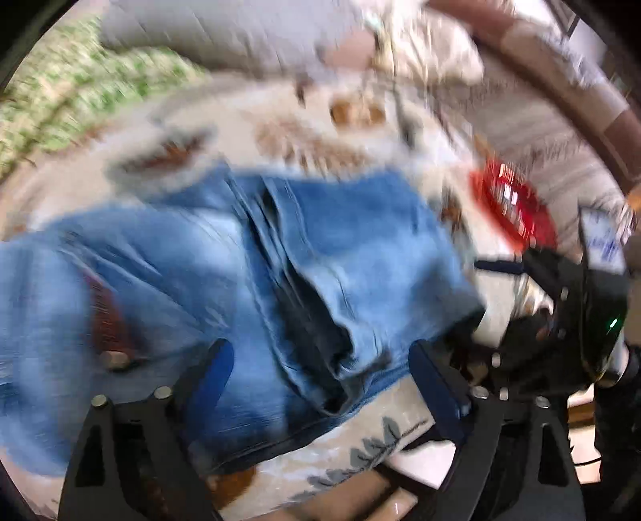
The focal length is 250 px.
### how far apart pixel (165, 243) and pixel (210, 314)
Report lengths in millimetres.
58 millimetres

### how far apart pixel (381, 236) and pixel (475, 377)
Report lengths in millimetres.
186 millimetres

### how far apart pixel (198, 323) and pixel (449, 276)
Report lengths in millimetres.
195 millimetres

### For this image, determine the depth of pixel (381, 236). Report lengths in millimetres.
183 millimetres

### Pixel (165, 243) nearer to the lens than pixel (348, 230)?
yes

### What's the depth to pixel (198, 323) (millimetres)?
135 millimetres

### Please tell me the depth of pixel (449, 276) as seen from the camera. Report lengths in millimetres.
190 millimetres

